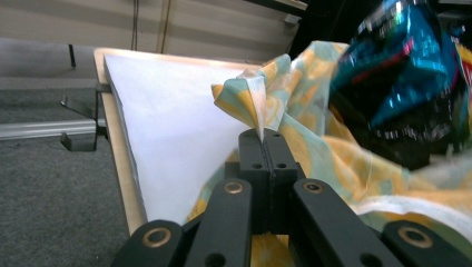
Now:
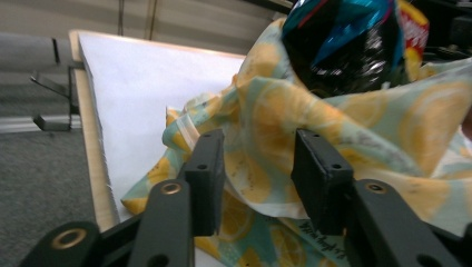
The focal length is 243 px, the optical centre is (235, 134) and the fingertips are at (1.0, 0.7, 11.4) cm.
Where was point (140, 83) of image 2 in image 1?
[167, 108]
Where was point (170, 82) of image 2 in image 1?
[196, 105]
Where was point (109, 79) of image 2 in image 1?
[138, 105]
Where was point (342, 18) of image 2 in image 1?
[405, 79]
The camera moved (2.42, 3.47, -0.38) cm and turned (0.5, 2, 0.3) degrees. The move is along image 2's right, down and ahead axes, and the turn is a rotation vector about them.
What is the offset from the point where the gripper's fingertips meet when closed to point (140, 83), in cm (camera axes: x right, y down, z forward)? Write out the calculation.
Same point in image 1: (167, 108)
Lens distortion: small
Corrected for the turn = (167, 108) rotated by (-0.5, -2, -0.3) degrees = (158, 110)
Disparity in y = 110 - 83 = 27 px
Pixels from centre = 110 - 134 = -24 px
Depth = (focal length * move down - pixels from centre * move ahead) / disparity = (243 * 3.47 - (-24) * (-0.38)) / 27 = (843.21 - 9.12) / 27 = 834.09 / 27 = 30.9 cm
Right of the camera = (x - centre x) * depth / focal length = (140 - 235) * 30.9 / 243 = -12.1 cm
Down from the camera = (y - centre y) * depth / focal length = (83 - 134) * 30.9 / 243 = -6.5 cm
Offset = (right, down, depth) - fingertips = (-12.1, -6.5, 30.9) - (1.0, 0.7, 11.4) = (-13.1, -7.2, 19.5) cm
Between the fingers? no
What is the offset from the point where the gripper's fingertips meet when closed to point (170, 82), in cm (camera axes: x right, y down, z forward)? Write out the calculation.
Same point in image 1: (196, 105)
Lens distortion: small
Corrected for the turn = (196, 105) rotated by (-0.5, -2, -0.3) degrees = (187, 107)
Disparity in y = 107 - 82 = 25 px
Pixels from centre = 107 - 134 = -27 px
Depth = (focal length * move down - pixels from centre * move ahead) / disparity = (243 * 3.47 - (-27) * (-0.38)) / 25 = (843.21 - 10.26) / 25 = 832.95 / 25 = 33.3 cm
Right of the camera = (x - centre x) * depth / focal length = (170 - 235) * 33.3 / 243 = -8.9 cm
Down from the camera = (y - centre y) * depth / focal length = (82 - 134) * 33.3 / 243 = -7.1 cm
Offset = (right, down, depth) - fingertips = (-8.9, -7.1, 33.3) - (1.0, 0.7, 11.4) = (-9.9, -7.8, 21.9) cm
Between the fingers? no
